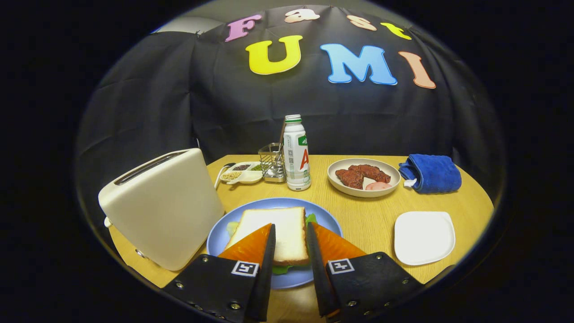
does the blue plate at pixel (x=269, y=204) sit further than 600 millimetres away from the lens
Answer:
No.
Tell me which of the round wooden table at pixel (x=358, y=215) and the point at (x=344, y=183) is more distant from the lens.
Answer:
point at (x=344, y=183)
Depth-wise, the white bottle at pixel (x=296, y=154) or the point at (x=359, y=252): which comes first?
Answer:
point at (x=359, y=252)
Calculate the distance from the blue plate at pixel (x=269, y=204) to the round wooden table at pixel (x=358, y=215). I need it in mm. Digits only.
Answer:
178
Tell me how far into the scene the point at (x=344, y=135) sits, measured from the camera. I need it in mm. Digits only.
Answer:
599
Guess how far the point at (x=391, y=172) is from the lens. I need it in mm. Digits only.
Answer:
335
